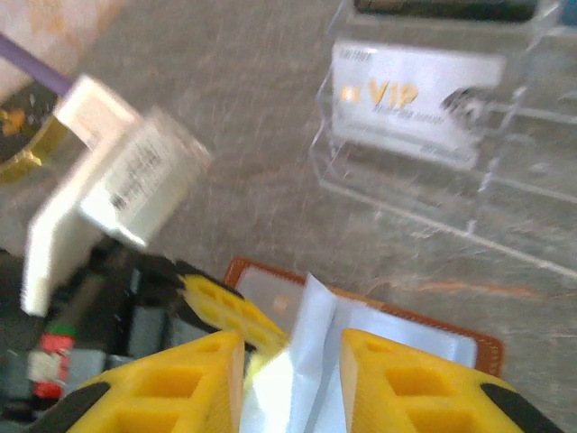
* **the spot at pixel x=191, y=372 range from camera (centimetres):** 7.0
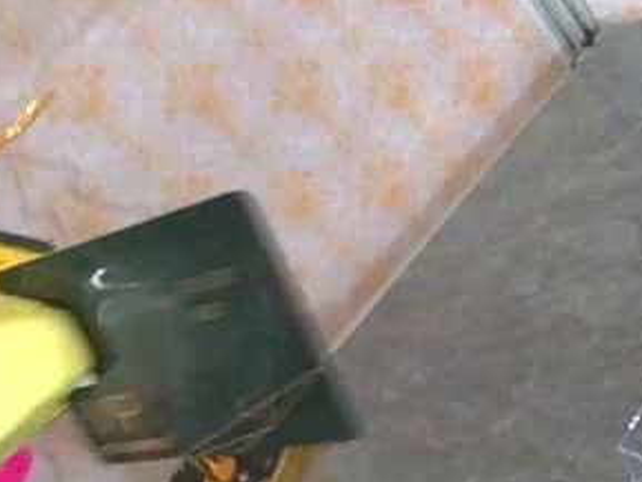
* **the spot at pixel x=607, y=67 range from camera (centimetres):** 77.2
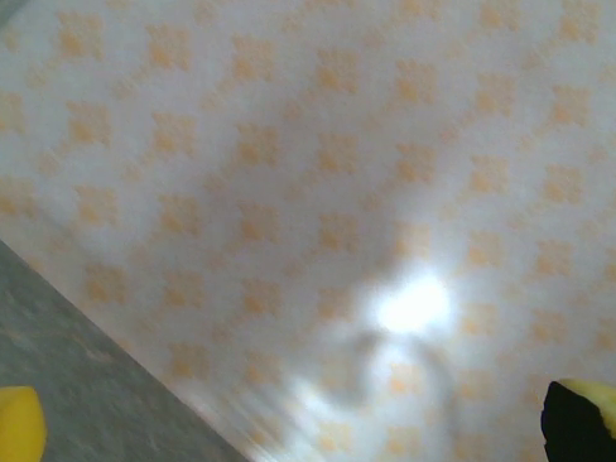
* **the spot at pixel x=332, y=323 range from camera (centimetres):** 63.4
